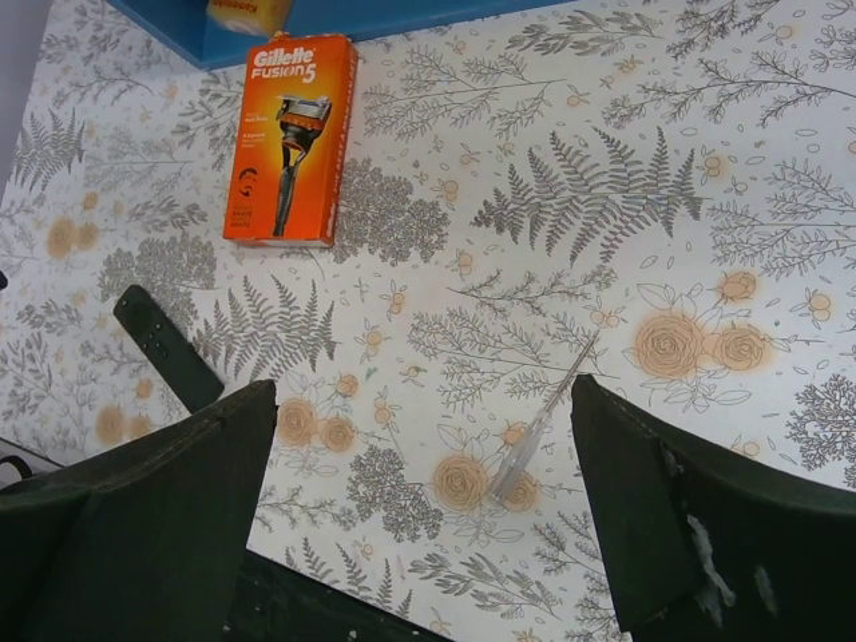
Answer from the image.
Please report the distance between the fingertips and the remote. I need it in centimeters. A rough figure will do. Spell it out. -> forty centimetres
